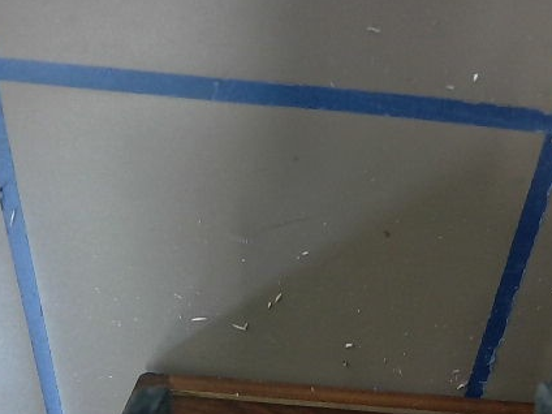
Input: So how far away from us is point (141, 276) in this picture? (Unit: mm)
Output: about 304 mm
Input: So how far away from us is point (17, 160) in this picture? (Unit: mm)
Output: about 280 mm
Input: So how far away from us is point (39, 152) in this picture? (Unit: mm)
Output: about 277 mm
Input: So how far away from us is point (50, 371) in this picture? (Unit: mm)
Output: about 343 mm
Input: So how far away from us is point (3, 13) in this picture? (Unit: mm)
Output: about 249 mm
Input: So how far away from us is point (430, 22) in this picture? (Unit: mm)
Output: about 229 mm
